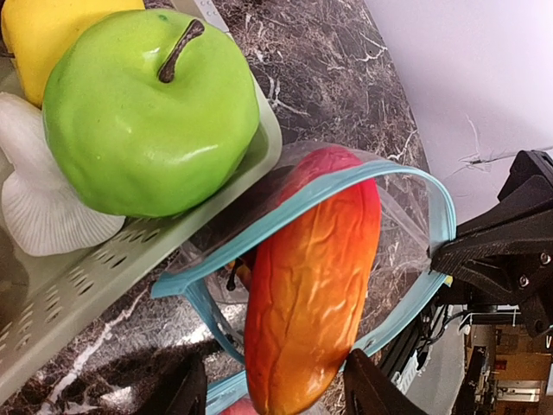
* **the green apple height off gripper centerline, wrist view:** Up by 8.2 centimeters.
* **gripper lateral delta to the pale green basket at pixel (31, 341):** Left by 7.4 centimeters.
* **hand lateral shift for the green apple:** Left by 3.4 centimeters.
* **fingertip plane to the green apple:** 1.3 centimeters.
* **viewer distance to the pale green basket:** 6.3 centimeters.
